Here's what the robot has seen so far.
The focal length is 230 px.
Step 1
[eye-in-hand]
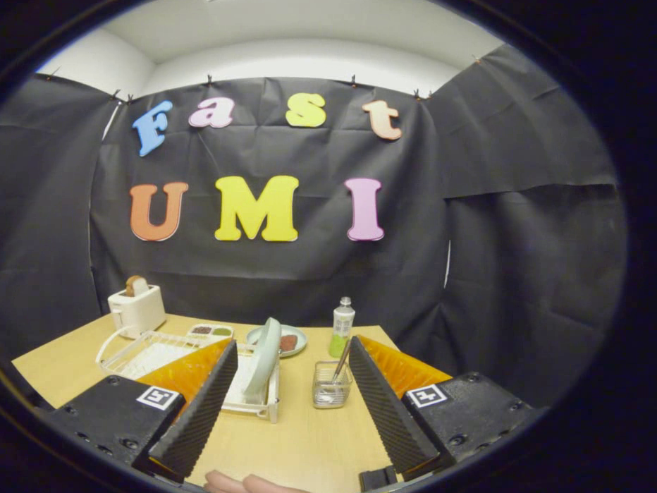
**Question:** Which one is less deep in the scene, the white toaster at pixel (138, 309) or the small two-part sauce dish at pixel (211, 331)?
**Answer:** I'd say the white toaster.

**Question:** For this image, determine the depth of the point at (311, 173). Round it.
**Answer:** It's roughly 35 inches from the lens.

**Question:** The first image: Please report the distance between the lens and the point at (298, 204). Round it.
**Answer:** Close to 35 inches.

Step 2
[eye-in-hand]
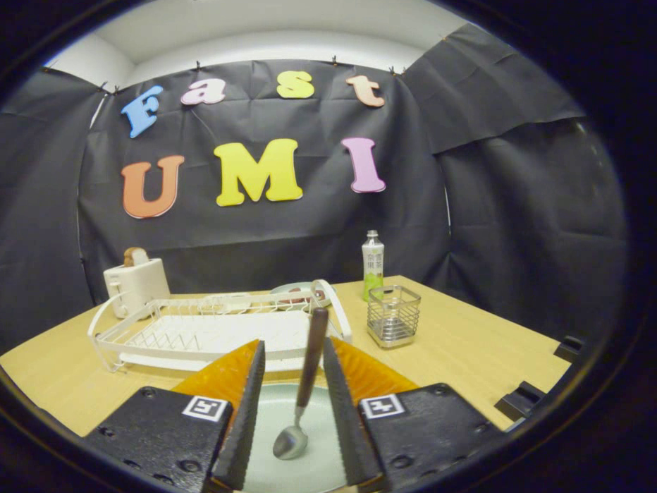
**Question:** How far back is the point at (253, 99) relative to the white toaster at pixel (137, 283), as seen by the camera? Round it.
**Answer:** 14 inches more distance.

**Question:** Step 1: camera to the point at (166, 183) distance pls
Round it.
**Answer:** I'd estimate 29 inches.

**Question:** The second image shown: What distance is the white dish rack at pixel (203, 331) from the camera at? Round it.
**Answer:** 15 inches from the camera.

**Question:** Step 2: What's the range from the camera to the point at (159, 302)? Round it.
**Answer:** Estimated at 16 inches.

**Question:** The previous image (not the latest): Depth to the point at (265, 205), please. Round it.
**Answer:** 34 inches, roughly.

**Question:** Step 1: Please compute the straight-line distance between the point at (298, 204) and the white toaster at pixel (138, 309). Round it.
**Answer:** ~29 inches

